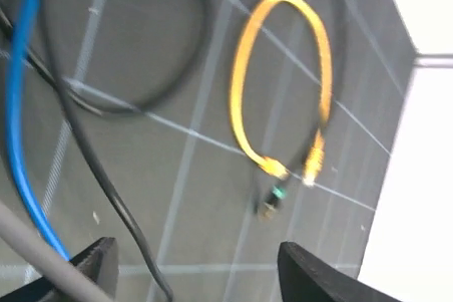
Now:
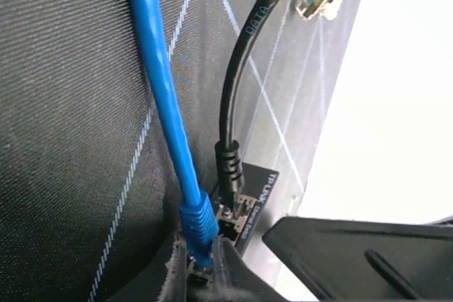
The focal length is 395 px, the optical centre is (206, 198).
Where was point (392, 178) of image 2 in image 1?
[450, 248]
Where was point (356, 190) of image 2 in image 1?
[416, 258]
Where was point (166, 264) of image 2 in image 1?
on the gripper
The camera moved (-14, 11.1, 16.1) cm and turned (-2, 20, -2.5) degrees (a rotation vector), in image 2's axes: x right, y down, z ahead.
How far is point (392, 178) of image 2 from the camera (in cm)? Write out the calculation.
In image 1: (450, 248)
Lens distortion: small
With the camera's turn undone = (450, 248) rotated by (2, -20, 2.5) degrees = (286, 235)
Parallax in x = 286 - 392 = -106 px
Pixels from centre = 286 - 206 = 80 px
Depth = (focal length * move right - pixels from centre * move ahead) / parallax = (395 * (-14) - 80 * 16.1) / (-106) = (-5530 - 1288) / (-106) = -6818 / (-106) = 64.3 cm
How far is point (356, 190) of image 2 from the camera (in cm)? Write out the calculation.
In image 1: (416, 258)
Lens distortion: small
With the camera's turn undone = (416, 258) rotated by (2, -20, 2.5) degrees = (259, 243)
Parallax in x = 259 - 356 = -97 px
Pixels from centre = 259 - 206 = 53 px
Depth = (focal length * move right - pixels from centre * move ahead) / parallax = (395 * (-14) - 53 * 16.1) / (-97) = (-5530 - 853.3) / (-97) = -6383.3 / (-97) = 65.8 cm
